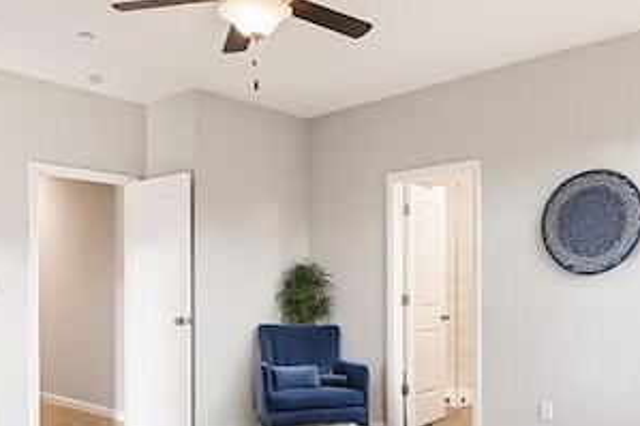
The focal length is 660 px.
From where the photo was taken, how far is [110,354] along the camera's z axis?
6291 millimetres

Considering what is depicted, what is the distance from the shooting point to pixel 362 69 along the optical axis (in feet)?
16.7

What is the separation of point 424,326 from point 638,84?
8.70 ft

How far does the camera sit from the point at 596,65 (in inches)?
179

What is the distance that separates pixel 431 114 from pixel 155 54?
2162mm

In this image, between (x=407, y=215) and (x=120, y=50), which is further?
(x=407, y=215)

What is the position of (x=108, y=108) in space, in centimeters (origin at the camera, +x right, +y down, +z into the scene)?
(-178, -85, 576)

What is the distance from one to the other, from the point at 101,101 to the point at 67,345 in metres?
2.76

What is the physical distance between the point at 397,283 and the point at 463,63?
1.81m

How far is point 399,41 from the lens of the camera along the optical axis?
4531mm

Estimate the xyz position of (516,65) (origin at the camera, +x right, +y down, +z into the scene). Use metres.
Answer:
(1.43, -1.04, 4.94)

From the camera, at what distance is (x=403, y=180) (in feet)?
18.3

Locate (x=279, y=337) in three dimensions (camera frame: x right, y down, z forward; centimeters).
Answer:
(-34, 105, 545)

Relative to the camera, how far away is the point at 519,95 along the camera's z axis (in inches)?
193

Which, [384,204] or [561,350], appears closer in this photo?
[561,350]

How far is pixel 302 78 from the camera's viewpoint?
528 centimetres

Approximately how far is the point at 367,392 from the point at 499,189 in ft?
6.15

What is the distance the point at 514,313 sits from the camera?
474cm

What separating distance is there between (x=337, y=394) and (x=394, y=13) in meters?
2.69

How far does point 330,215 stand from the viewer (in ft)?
20.1

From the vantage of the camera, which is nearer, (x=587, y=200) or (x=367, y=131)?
(x=587, y=200)
